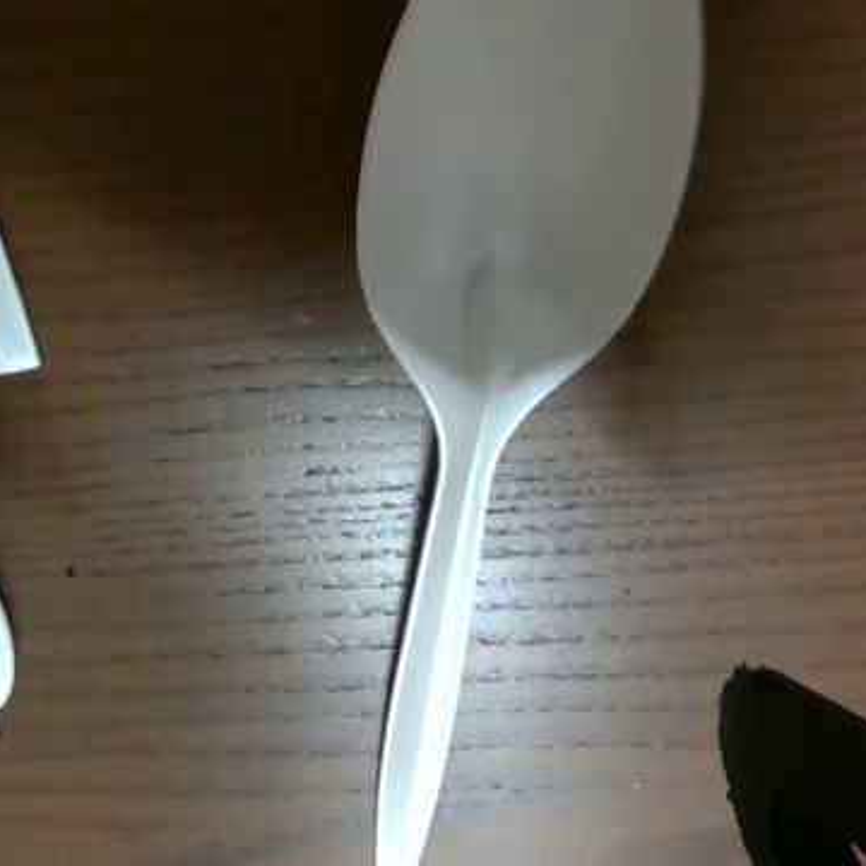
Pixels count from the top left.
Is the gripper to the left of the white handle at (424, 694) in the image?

yes

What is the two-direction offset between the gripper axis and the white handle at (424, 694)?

right: 1.4 cm, down: 2.8 cm

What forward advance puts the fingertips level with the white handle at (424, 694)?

approx. 3.1 cm

